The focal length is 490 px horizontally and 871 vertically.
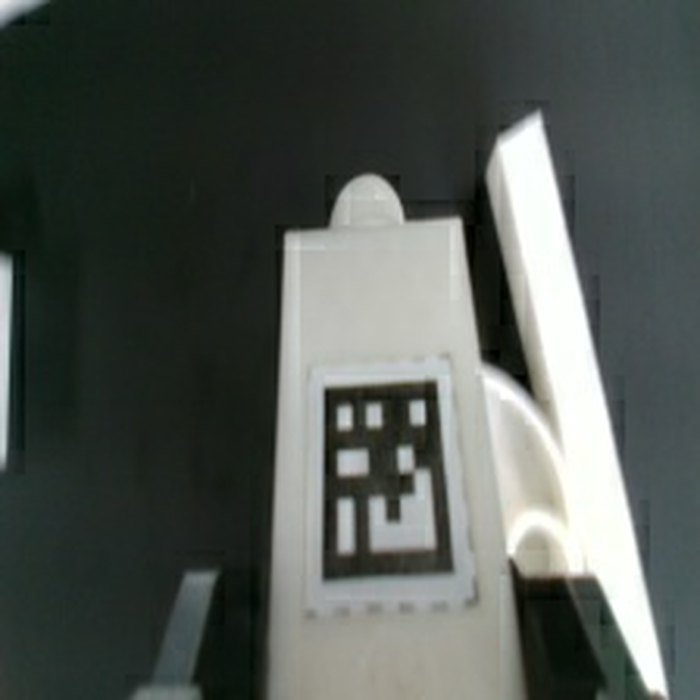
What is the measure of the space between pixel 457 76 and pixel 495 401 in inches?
3.76

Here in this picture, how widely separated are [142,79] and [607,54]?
24.2cm

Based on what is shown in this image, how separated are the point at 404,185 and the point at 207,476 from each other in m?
0.133

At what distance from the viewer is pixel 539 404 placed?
0.237 meters

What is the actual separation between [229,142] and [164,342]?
6.9cm

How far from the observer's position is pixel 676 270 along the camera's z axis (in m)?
0.244

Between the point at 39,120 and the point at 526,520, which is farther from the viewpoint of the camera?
the point at 39,120

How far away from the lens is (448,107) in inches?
10.01

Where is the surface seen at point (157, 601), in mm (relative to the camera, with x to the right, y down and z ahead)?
(-103, 75, 258)

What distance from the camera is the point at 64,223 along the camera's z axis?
26.7 centimetres

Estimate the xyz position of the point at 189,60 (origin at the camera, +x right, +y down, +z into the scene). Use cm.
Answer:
(-8.9, -8.5, 26.5)

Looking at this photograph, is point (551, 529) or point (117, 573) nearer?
point (551, 529)

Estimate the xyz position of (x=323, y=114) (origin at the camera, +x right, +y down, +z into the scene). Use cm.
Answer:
(-1.7, -6.8, 25.8)

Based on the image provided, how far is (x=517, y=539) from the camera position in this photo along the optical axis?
0.781 ft

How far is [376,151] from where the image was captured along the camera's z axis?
0.840ft

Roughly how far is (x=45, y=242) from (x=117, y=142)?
0.164ft

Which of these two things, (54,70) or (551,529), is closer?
(551,529)

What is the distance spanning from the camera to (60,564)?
262 mm

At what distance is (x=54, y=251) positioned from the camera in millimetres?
267

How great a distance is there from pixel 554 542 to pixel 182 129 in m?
0.221

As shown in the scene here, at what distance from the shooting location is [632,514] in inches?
9.58
